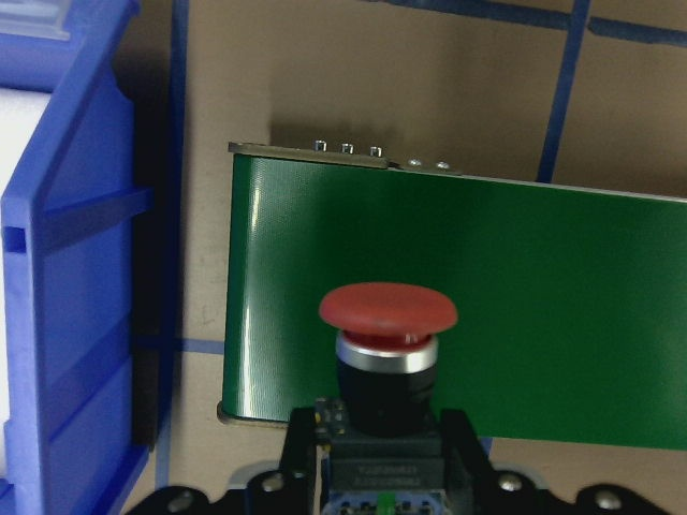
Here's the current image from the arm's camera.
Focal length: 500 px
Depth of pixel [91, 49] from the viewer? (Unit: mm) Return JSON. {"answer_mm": 232}
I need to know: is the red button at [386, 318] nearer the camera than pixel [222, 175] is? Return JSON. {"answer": true}
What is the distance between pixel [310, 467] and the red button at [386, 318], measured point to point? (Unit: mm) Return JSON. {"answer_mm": 44}
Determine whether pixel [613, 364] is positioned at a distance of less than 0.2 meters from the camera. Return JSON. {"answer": false}
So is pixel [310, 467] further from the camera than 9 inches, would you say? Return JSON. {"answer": false}
